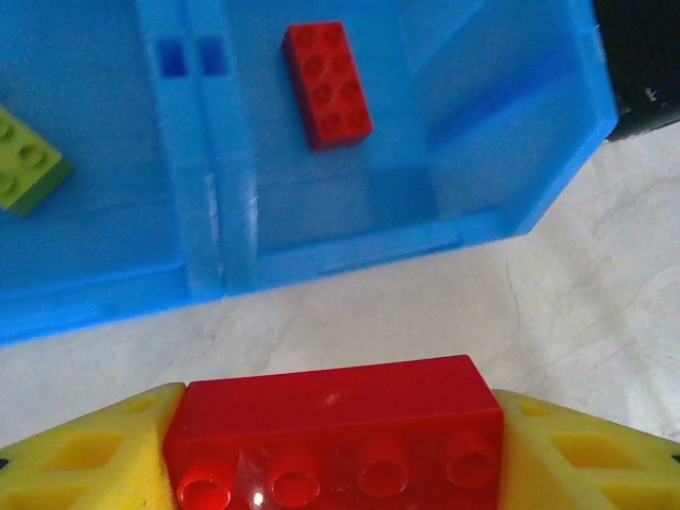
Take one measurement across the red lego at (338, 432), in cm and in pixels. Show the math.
Actual size ≈ 6.1 cm
Opposite edges: (168, 432), (502, 432)
Size in the image = 502 − 168 = 334 px
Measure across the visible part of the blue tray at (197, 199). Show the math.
Actual size ≈ 22.8 cm
Opposite edges: (75, 171), (575, 171)
Size in the image = 575 − 75 = 500 px
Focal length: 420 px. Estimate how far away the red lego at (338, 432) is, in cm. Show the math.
Distance = focal length × actual size ÷ size in the image = 420 × 6.1 ÷ 334 = 7.7 cm
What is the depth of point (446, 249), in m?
0.205
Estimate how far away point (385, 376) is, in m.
0.084
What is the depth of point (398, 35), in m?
0.259
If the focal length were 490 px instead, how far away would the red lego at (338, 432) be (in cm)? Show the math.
Distance = focal length × actual size ÷ size in the image = 490 × 6.1 ÷ 334 = 8.9 cm
